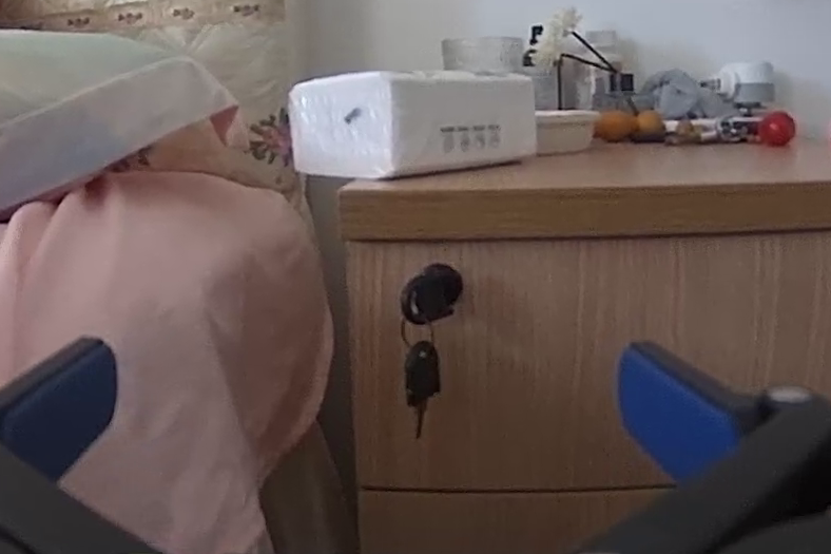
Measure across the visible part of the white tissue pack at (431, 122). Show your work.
True span ~ 15.3 cm
Opposite edges: (290, 128), (534, 118)
Span in the image = sqrt((534 - 290)**2 + (128 - 118)**2) = 244 px
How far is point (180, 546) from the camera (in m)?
0.29
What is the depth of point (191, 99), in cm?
52.0
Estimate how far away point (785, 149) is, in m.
0.53
